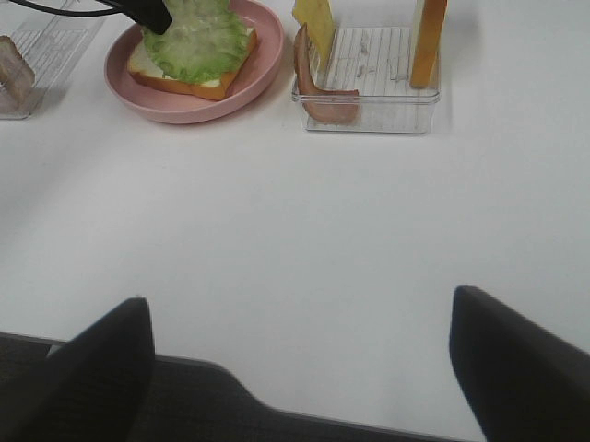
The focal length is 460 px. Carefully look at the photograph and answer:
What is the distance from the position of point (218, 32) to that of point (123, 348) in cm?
43.5

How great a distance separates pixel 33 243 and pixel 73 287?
70 millimetres

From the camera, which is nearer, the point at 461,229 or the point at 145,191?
the point at 461,229

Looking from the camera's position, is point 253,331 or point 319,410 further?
point 253,331

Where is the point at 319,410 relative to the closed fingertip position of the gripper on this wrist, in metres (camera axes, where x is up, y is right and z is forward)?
(-0.106, 0.016, 0.189)

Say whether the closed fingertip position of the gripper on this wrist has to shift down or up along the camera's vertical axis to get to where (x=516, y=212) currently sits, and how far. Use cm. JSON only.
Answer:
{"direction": "up", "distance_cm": 2.5}

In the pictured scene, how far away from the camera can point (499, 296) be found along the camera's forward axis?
0.337 metres

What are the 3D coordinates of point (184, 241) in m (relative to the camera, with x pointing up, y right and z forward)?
(-0.033, -0.096, 0.402)

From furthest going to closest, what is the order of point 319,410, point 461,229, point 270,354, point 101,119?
point 101,119 > point 461,229 > point 270,354 > point 319,410

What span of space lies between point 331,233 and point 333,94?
13.1 cm

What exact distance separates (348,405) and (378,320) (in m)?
0.063

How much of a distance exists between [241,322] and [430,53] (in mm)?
298

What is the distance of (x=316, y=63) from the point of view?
1.624 feet

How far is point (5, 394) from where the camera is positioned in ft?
0.250

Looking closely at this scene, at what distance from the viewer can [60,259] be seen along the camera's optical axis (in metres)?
0.408

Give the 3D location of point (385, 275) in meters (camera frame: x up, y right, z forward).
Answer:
(-0.056, 0.070, 0.359)

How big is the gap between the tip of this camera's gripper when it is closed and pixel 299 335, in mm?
230

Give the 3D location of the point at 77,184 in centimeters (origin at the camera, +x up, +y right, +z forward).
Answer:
(2.0, -21.4, 45.8)

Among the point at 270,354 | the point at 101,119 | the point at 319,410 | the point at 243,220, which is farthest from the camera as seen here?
the point at 101,119

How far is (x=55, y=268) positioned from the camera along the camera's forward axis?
403mm

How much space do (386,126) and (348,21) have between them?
19.1 cm

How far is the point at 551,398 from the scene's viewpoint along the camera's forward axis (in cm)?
7.8

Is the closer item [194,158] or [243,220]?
[243,220]

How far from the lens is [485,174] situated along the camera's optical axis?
0.401 meters

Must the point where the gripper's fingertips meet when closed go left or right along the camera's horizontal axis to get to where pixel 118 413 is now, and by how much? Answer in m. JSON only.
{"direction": "left", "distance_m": 0.038}

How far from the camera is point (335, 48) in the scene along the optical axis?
534 mm

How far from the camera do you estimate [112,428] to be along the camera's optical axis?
0.095 metres
